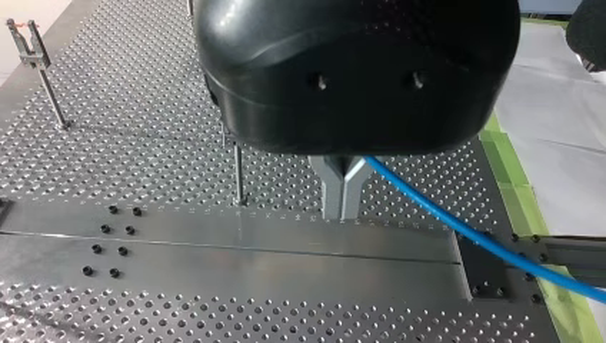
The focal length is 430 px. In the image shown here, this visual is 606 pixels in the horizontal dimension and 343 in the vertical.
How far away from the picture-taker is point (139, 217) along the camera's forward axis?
0.559 meters

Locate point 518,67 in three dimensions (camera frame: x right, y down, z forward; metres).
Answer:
(0.433, -0.231, 0.893)

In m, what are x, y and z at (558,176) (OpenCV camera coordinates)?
(0.393, -0.007, 0.682)

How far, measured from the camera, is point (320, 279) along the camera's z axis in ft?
1.715

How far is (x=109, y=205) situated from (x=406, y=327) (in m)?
0.400

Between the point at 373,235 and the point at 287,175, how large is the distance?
0.497 feet

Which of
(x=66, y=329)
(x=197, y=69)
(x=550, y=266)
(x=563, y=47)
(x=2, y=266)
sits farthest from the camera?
(x=563, y=47)

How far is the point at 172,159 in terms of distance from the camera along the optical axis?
631mm

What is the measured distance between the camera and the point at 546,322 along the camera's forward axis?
0.510 m

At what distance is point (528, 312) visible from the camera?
51.7 centimetres

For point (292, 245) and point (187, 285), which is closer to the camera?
point (187, 285)

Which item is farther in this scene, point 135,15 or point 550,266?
point 135,15

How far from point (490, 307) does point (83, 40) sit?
81.3 centimetres

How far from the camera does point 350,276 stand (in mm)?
529

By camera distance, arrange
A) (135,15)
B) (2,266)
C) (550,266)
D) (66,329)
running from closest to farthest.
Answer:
(66,329) < (2,266) < (550,266) < (135,15)

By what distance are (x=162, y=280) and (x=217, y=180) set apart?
0.164 meters

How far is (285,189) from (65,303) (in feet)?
0.972

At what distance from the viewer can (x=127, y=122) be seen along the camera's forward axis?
675mm

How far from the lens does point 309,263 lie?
1.756ft

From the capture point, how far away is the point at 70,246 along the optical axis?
0.523 meters

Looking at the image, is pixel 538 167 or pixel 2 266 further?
pixel 538 167

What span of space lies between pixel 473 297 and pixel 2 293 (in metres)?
0.537

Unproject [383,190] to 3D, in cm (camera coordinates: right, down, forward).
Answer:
(11.1, 1.4, 62.6)
